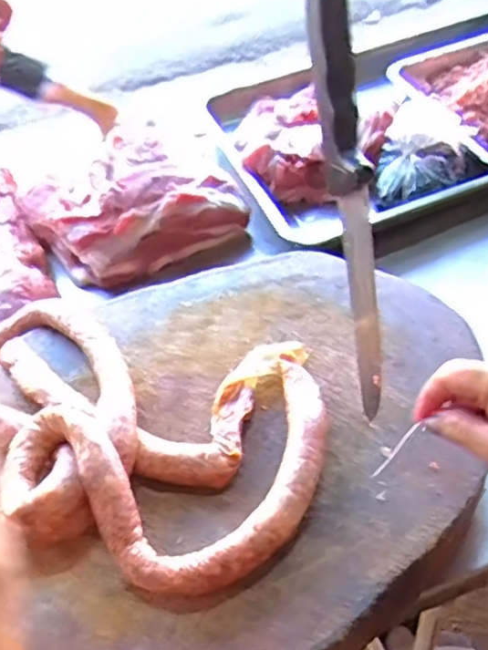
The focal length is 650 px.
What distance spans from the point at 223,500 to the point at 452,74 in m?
0.794

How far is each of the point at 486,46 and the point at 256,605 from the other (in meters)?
0.914

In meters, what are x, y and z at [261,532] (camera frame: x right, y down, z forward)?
(0.012, 0.142, 0.432)

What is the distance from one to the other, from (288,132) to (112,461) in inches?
22.91

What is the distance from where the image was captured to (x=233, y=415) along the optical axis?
524mm

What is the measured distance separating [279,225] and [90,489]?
1.476 feet

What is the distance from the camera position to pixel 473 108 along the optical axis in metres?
0.905

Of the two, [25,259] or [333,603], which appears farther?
[25,259]

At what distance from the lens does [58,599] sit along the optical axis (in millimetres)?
445

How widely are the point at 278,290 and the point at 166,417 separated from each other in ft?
0.595

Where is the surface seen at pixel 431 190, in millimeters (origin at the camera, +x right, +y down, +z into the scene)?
(229, -161, 807)

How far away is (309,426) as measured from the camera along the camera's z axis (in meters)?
0.488

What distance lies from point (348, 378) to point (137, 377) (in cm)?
18.5

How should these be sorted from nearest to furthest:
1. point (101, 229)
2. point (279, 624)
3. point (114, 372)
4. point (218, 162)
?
point (279, 624) < point (114, 372) < point (101, 229) < point (218, 162)

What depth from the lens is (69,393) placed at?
0.554m

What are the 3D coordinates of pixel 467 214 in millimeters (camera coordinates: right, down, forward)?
(279, -135, 821)

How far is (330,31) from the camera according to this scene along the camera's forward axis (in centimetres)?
41.0

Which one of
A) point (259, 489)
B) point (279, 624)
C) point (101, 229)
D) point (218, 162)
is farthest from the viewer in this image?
point (218, 162)

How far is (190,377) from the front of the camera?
0.581 m

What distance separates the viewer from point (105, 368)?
0.566 metres

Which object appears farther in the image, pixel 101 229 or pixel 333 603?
pixel 101 229

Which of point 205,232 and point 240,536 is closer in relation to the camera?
point 240,536

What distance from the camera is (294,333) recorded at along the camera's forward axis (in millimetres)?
598
